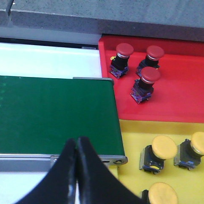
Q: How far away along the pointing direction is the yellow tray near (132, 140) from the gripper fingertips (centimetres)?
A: 24.7 centimetres
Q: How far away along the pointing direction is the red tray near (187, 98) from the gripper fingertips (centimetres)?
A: 34.9 centimetres
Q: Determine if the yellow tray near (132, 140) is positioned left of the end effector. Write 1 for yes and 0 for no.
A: 0
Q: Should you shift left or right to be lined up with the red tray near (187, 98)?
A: right
